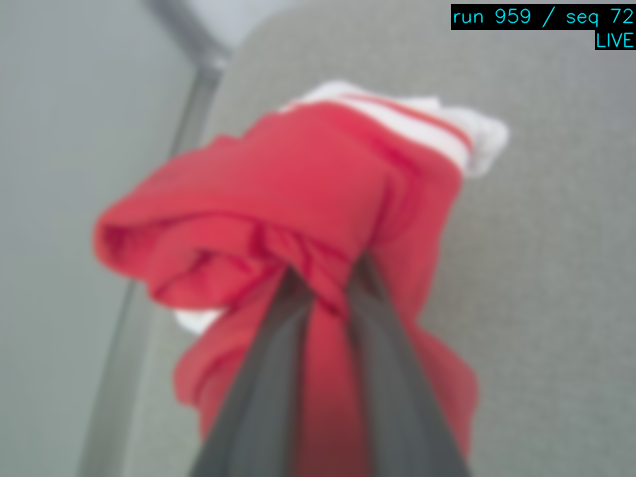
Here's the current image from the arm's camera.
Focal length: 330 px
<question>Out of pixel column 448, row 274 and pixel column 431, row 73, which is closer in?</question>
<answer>pixel column 448, row 274</answer>
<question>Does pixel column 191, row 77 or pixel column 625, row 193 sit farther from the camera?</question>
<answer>pixel column 191, row 77</answer>
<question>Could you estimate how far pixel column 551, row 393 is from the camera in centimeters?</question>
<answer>17.0 cm</answer>
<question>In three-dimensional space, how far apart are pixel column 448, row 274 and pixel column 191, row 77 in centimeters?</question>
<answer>60.1 cm</answer>
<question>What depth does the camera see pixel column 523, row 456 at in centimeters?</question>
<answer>16.8 cm</answer>
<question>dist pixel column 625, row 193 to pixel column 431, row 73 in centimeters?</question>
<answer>15.4 cm</answer>
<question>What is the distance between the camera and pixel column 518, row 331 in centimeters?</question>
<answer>18.0 cm</answer>
